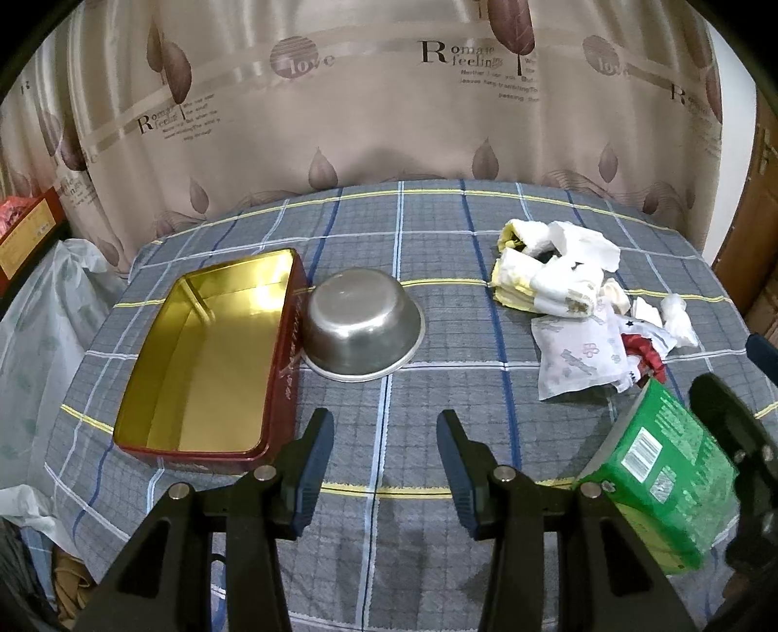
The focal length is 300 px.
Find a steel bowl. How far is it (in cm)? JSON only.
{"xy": [363, 327], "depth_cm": 24.3}
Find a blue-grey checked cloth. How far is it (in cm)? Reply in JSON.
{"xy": [384, 556], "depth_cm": 15.9}
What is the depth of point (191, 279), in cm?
32.2
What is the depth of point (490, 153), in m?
0.417
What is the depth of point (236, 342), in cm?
29.5
